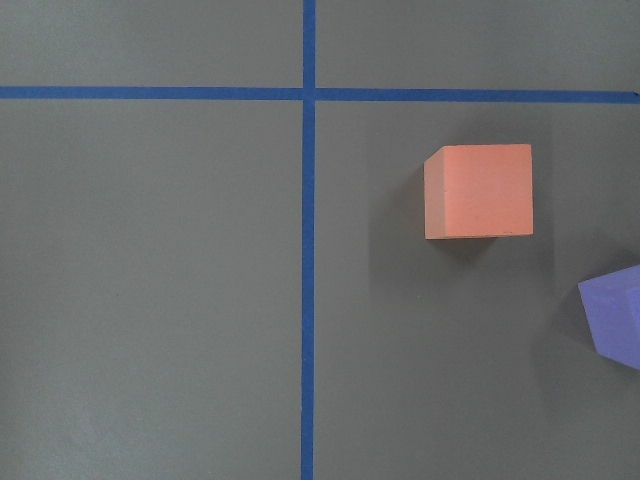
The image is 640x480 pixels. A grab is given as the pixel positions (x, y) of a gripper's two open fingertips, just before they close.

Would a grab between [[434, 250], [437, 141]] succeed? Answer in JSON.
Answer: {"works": true}

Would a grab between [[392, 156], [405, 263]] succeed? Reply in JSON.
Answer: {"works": false, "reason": "misses"}

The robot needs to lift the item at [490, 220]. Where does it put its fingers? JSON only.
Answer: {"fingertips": [[460, 138], [485, 250]]}

